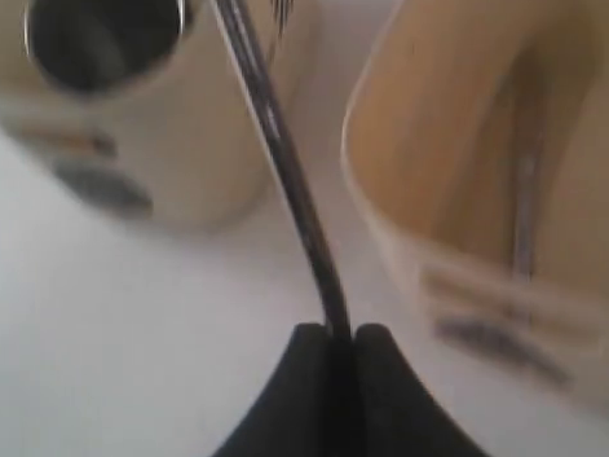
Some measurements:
Query: What is the Euclidean distance between the triangle bin at [433, 106] and the steel utensil at [524, 198]? I need it in cm.
Result: 10
Query: How far does the camera sit from the triangle bin at [433, 106]? I need it in cm.
Result: 39
Query: How far does the camera sit from the steel utensil at [524, 198]? I need it in cm.
Result: 43
Query: What distance is the spot at [207, 168] from the camera at? I need it in cm.
Result: 42
Query: distance from the spot at [317, 431] to the spot at [577, 123]? I need it in cm.
Result: 43
Query: Depth estimate for the spot at [120, 1], please. I need it in cm.
Result: 41
